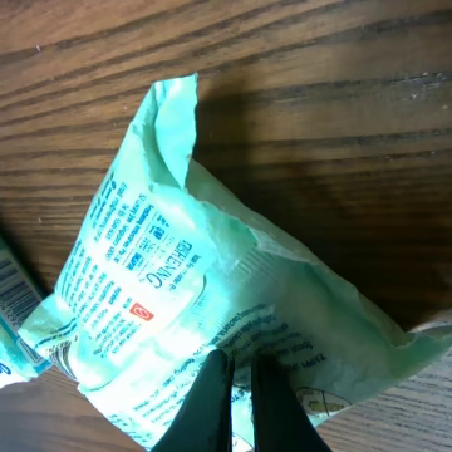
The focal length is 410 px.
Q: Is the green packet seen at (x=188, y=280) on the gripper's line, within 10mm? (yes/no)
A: No
